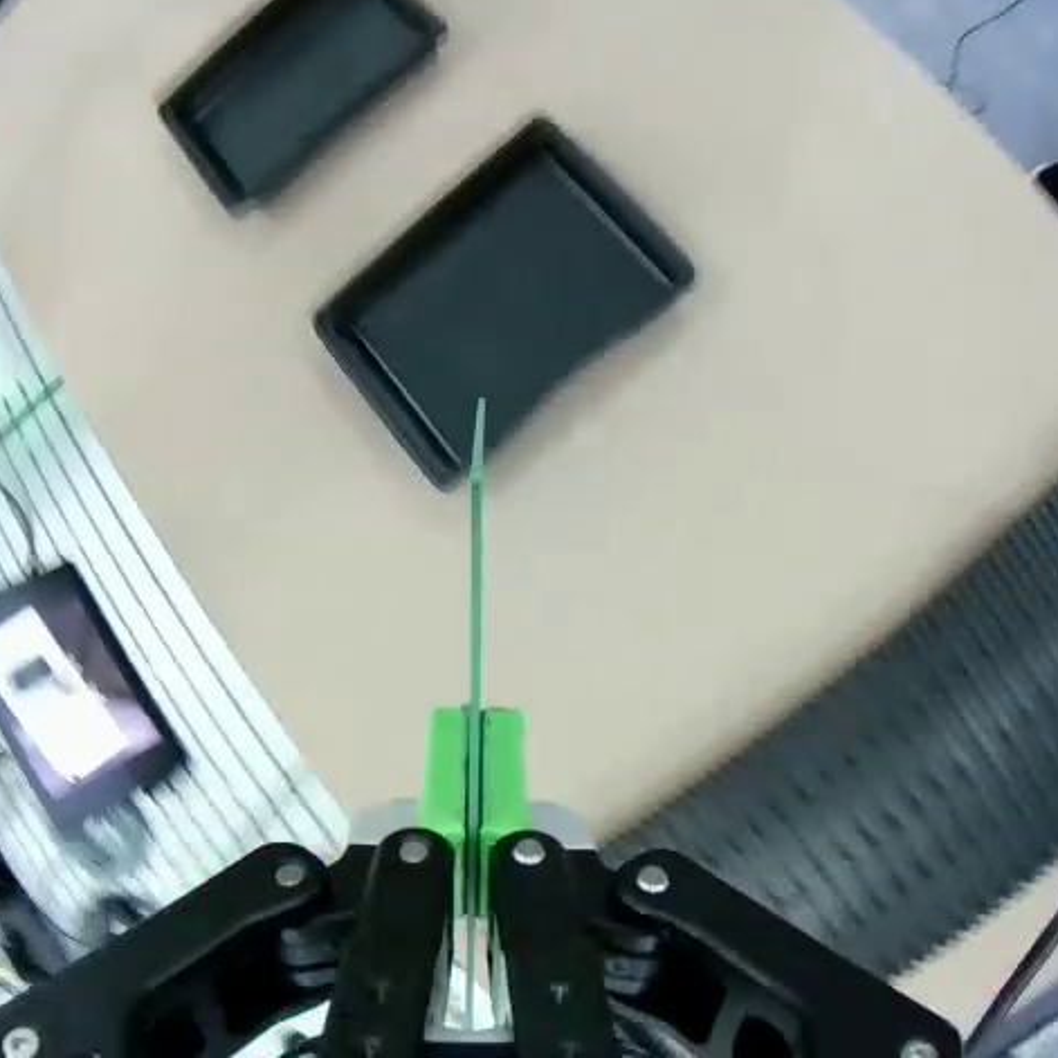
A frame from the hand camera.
How long does the tray at <533, 266> measure from end to end? Report lengths in metres. Return JSON. Answer: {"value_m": 0.190}
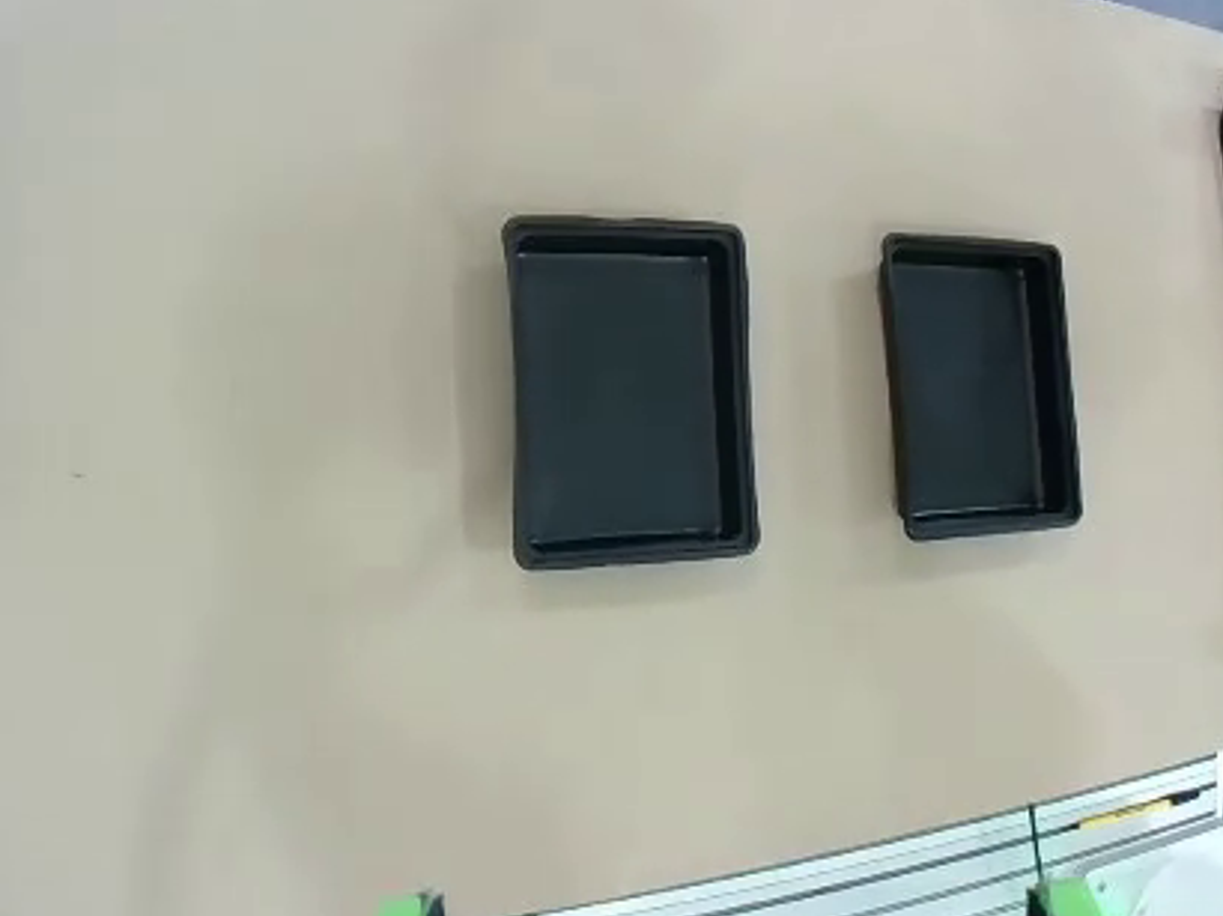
How long does the black tray at <633, 469> measure from end to end? Report lengths in metres. Return JSON. Answer: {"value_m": 0.189}
